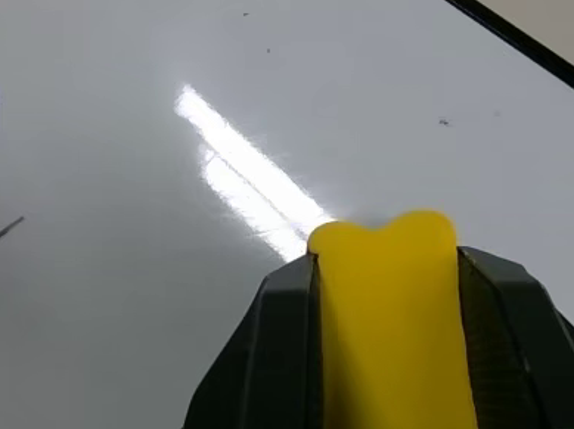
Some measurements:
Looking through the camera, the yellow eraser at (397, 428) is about 8.6 cm away.
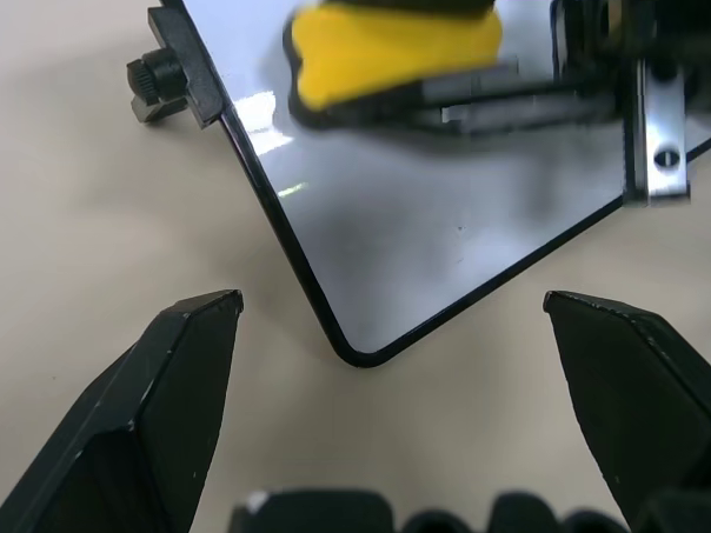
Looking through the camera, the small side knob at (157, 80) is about 12.6 cm away.
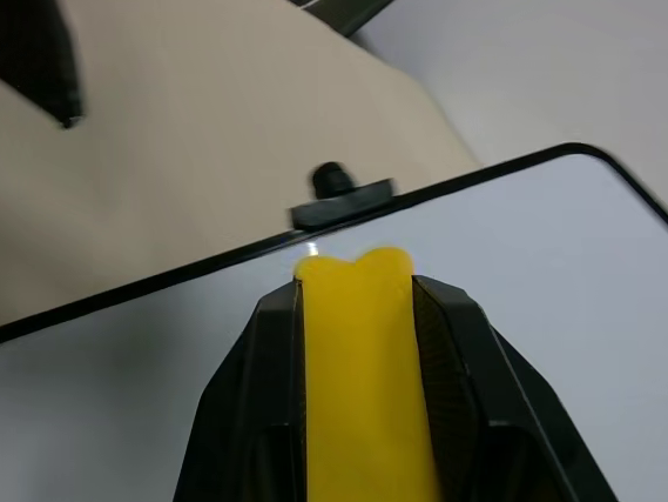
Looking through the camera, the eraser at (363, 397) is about 8.6 cm away.
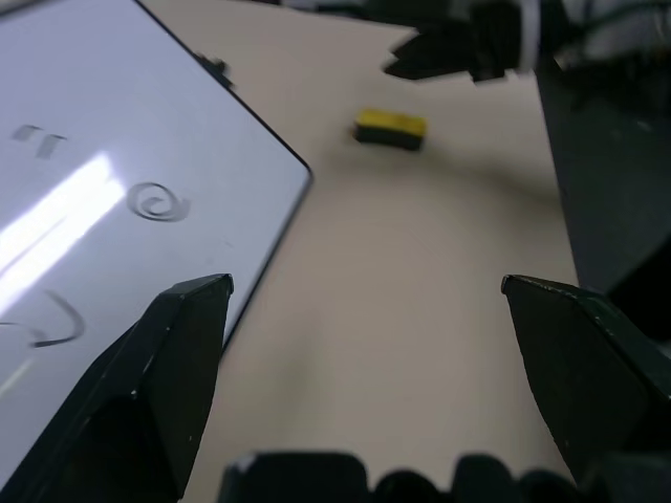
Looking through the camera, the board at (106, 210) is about 20.6 cm away.
